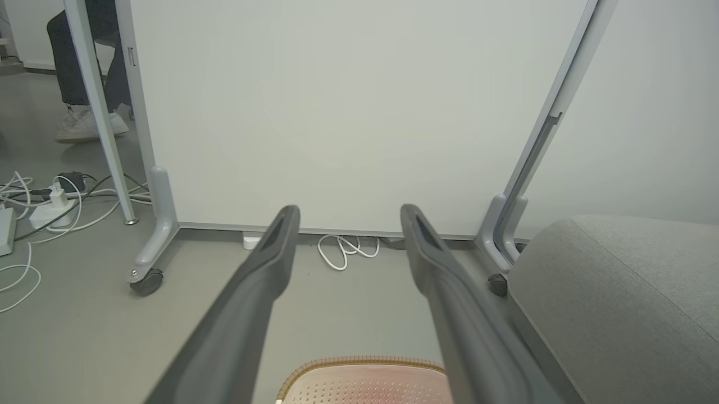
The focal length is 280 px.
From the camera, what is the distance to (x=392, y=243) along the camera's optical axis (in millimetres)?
925

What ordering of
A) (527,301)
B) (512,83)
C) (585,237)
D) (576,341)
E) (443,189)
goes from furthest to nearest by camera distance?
1. (443,189)
2. (512,83)
3. (527,301)
4. (585,237)
5. (576,341)

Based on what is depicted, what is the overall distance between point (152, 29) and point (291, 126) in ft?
1.07

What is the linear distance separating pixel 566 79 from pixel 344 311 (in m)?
0.81

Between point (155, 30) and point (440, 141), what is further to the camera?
point (440, 141)

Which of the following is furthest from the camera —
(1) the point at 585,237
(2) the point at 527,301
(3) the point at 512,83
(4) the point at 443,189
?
(4) the point at 443,189

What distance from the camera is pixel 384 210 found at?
812mm

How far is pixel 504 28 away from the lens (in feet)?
1.98

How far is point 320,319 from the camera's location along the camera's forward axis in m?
0.64

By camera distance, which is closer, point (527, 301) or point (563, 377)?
point (563, 377)

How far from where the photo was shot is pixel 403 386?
447 mm

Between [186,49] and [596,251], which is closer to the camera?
[596,251]

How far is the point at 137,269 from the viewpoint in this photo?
605mm

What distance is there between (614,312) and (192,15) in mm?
920

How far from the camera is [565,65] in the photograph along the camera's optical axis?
0.66 metres

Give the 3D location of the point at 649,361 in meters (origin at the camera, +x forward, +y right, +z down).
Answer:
(0.355, 0.408, 0.238)

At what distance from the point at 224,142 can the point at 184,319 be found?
1.353ft

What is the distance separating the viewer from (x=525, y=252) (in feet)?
2.08

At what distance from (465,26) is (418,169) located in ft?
1.16

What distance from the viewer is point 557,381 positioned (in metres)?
0.50

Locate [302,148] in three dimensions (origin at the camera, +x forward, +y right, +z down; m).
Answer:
(0.686, -0.142, -0.112)

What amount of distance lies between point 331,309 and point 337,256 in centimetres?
19.1

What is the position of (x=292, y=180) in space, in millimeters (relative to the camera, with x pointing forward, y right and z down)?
(726, -176, -35)
